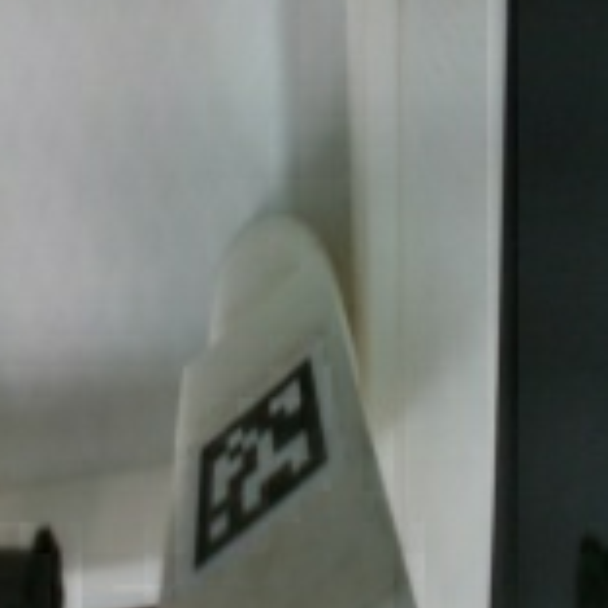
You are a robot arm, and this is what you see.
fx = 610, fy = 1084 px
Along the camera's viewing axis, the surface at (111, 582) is 14 cm out.
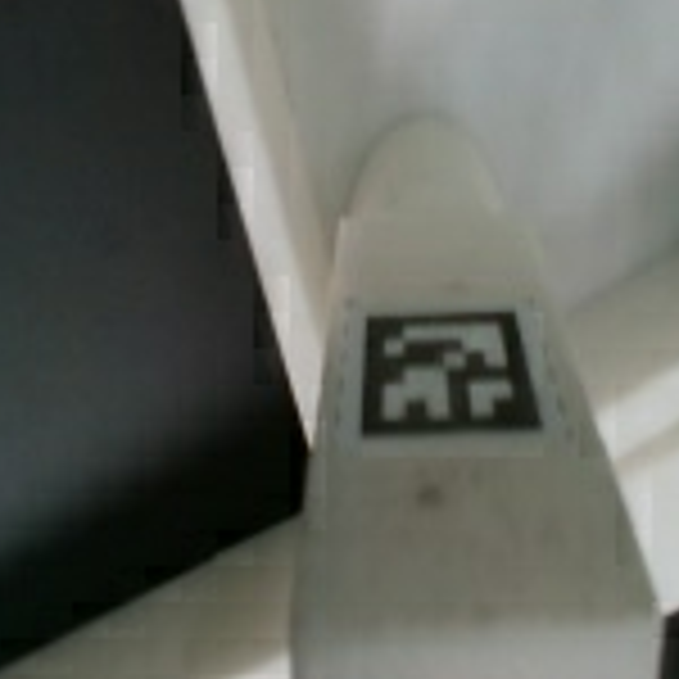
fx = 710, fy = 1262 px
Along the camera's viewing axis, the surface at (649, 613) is 6 cm out.
